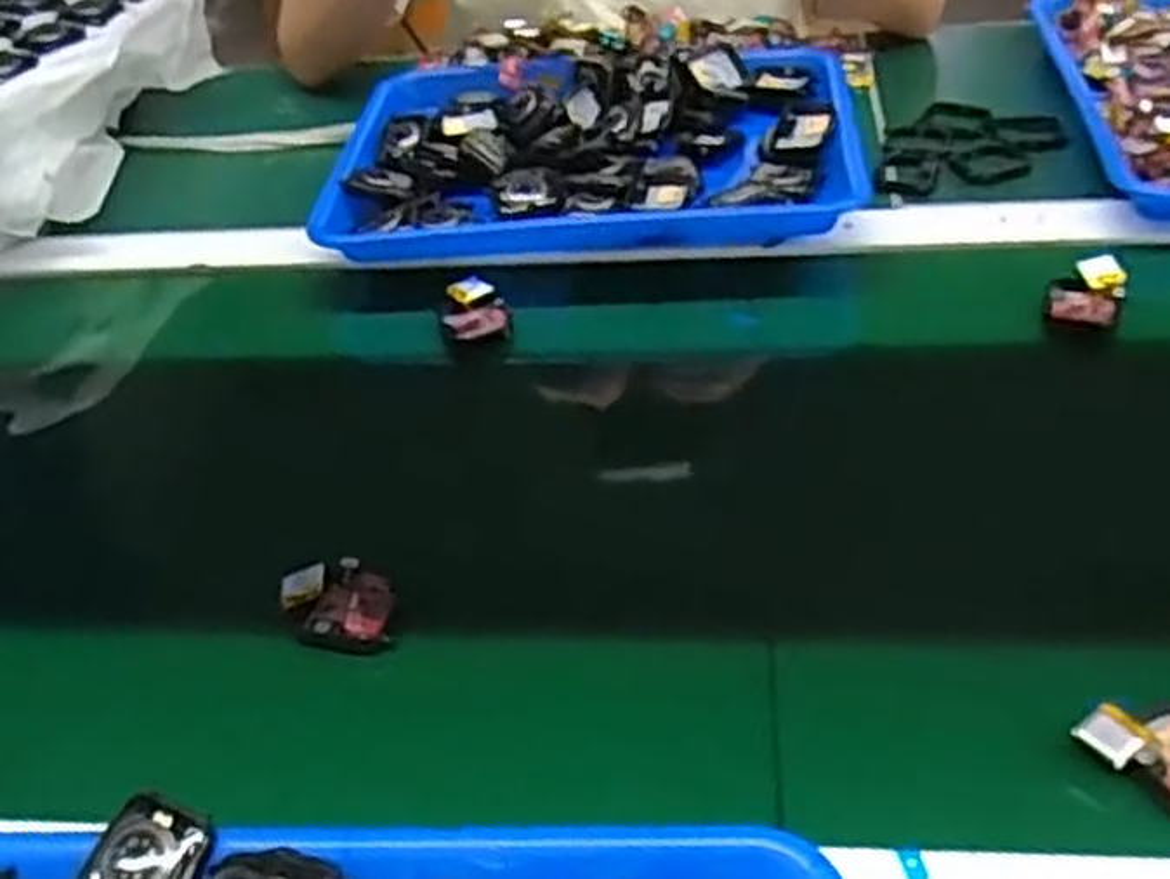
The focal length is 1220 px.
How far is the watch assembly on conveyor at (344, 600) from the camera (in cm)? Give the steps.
Endpoints: (279, 603), (395, 603)
Physical span: about 5.1 cm
Span in pixels = 395 - 279 = 116 px
Distance = focal length * physical span / span in pixels = 1220 * 5.1 / 116 = 53.6 cm
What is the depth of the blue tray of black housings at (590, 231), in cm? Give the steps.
Endpoints: (324, 180), (866, 152)
Physical span: about 36.1 cm
Span in pixels = sqrt((866 - 324)^2 + (180 - 152)^2) = 543 px
Distance = focal length * physical span / span in pixels = 1220 * 36.1 / 543 = 81.1 cm
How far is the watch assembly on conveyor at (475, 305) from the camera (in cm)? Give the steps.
Endpoints: (439, 316), (511, 317)
Physical span: about 4.1 cm
Span in pixels = sqrt((511 - 439)^2 + (317 - 316)^2) = 72 px
Distance = focal length * physical span / span in pixels = 1220 * 4.1 / 72 = 69.5 cm
